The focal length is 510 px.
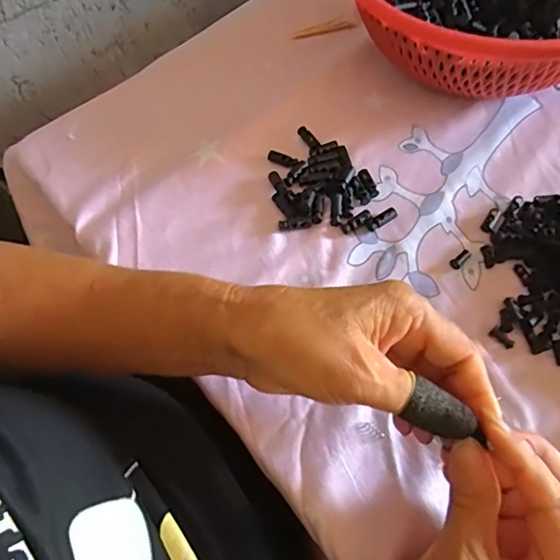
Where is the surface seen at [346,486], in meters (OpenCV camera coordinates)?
(0.039, 0.122, 0.304)

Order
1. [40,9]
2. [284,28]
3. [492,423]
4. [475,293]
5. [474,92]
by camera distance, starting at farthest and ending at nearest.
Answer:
[40,9] → [284,28] → [474,92] → [475,293] → [492,423]

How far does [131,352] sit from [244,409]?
9.1cm

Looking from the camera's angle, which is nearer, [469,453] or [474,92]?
[469,453]

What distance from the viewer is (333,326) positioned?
0.775ft

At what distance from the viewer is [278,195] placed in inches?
15.80

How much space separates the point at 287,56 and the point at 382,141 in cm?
13.9

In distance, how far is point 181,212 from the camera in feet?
1.32

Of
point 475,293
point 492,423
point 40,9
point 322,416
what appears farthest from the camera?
point 40,9

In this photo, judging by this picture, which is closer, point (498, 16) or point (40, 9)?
point (498, 16)

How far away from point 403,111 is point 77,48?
491 mm

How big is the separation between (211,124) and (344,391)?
288 mm

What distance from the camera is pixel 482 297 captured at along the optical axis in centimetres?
35.8

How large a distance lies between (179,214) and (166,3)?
488mm

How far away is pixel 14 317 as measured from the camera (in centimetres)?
28.3

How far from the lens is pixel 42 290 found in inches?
11.06

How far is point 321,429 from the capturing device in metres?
0.32

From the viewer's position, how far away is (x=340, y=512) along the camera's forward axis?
0.30 m

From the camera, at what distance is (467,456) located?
24.1 cm

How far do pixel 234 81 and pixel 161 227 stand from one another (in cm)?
16.2

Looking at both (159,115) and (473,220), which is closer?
(473,220)

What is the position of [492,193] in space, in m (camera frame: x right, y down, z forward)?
(0.165, -0.067, 0.399)

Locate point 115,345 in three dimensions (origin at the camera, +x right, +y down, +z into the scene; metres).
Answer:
(-0.088, 0.035, 0.275)
